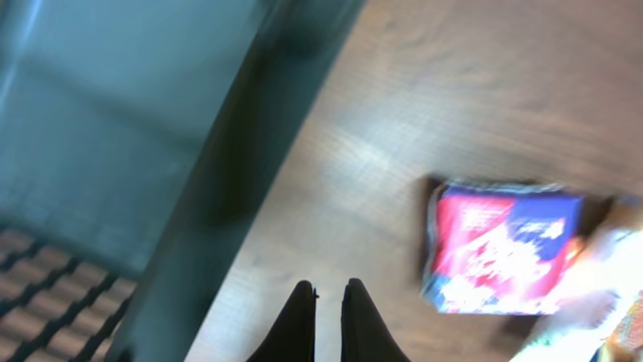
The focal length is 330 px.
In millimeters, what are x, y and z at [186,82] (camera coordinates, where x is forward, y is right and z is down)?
(300, -126, -91)

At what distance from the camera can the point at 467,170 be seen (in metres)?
0.348

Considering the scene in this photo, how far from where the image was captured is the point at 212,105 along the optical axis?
0.304m

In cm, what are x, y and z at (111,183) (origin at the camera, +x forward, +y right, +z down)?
(30.9, -20.3, 0.1)

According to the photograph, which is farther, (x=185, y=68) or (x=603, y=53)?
(x=603, y=53)

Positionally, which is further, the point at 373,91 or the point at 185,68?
the point at 373,91

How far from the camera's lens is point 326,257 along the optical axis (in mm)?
358

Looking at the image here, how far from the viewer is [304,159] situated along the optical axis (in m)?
0.340

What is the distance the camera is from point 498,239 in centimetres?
29.9

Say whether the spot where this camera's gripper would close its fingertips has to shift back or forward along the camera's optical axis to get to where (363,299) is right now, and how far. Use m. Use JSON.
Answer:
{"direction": "back", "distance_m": 0.017}

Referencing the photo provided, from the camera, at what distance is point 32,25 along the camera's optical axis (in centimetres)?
28.6

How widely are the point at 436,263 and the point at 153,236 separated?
10.95 inches

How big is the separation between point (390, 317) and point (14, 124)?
423 millimetres

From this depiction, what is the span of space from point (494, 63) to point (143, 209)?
1.250ft

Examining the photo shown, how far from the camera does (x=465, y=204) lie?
0.981 ft

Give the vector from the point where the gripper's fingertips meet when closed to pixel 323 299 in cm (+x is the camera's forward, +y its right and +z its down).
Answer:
(27.1, 0.1, 9.8)

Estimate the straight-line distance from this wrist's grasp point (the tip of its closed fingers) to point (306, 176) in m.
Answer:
0.252

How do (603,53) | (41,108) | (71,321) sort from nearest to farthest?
(71,321), (41,108), (603,53)

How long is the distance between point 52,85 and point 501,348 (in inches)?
21.59

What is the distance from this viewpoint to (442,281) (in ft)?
1.020

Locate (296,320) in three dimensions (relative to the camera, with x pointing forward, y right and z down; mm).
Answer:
(69, -6, 29)

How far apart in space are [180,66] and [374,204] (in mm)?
233

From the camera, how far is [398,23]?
1.059 ft

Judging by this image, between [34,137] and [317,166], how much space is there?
10.52 inches

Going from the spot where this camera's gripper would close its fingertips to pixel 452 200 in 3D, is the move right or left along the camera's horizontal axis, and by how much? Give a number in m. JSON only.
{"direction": "right", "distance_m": 0.121}

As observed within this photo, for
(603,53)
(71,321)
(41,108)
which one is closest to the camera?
(71,321)
